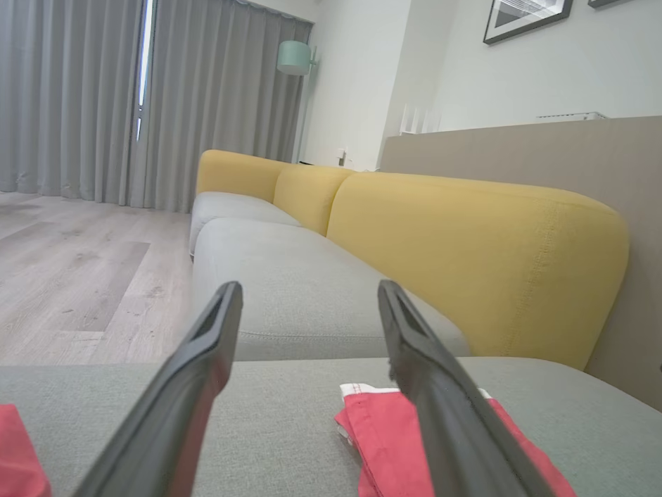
**Question:** distance camera the folded garment at (378, 431)
No need to be exact. Tell me briefly.
**Answer:** 0.3 meters, roughly.

**Question:** In this picture, how far from the camera is the spot at pixel (231, 95)? No need to be exact. Answer in a sentence.
**Answer:** It's roughly 3.3 meters from the lens.

**Question:** How far does the spot at pixel (554, 69) lie from the point of view of this shot? No need to be exact. Tell me briefly.
**Answer:** Looks like 1.4 meters.

**Question:** If I drew a straight line from the folded garment at (378, 431) to the yellow backrest at (477, 262), how long would it be? No need to be exact. Answer in a sentence.
**Answer:** I get 0.7 meters.

**Question:** Going by depth from the camera, is the yellow backrest at (477, 262) the nearer one relative to the spot at pixel (594, 83)? Return a boolean.
**Answer:** True

**Question:** Estimate the distance between the camera and the spot at pixel (596, 330). No need to be exact. Tell me briefly.
**Answer:** About 0.8 meters from the camera.

**Question:** What's nearer the camera in this picture, the spot at pixel (494, 72) or the spot at pixel (378, 194)? Answer in a sentence.
**Answer:** The spot at pixel (378, 194) is in front.

